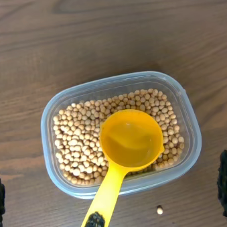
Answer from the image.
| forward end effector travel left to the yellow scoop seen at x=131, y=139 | 12.5 centimeters |
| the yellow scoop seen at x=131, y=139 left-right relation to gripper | right |
